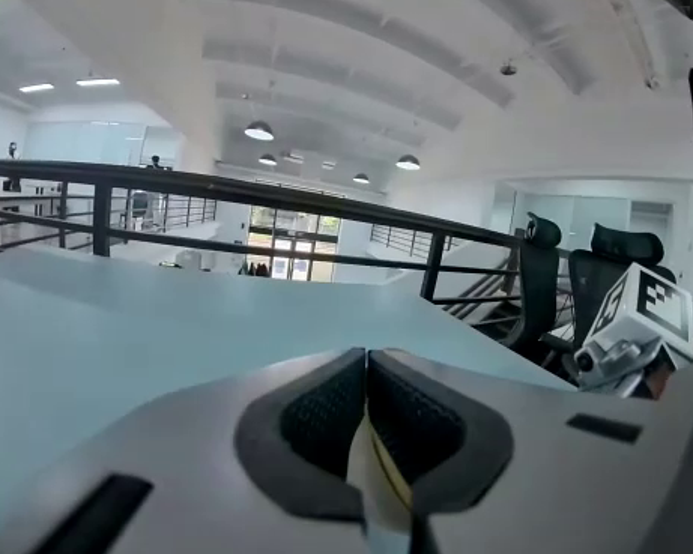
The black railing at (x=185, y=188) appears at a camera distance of 0.62 m.
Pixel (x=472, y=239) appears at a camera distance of 1.03 m.
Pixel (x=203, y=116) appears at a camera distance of 3.67 m.
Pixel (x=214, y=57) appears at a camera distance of 2.53 m.
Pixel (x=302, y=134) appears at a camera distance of 5.19 m.
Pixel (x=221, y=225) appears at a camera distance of 6.32 m.
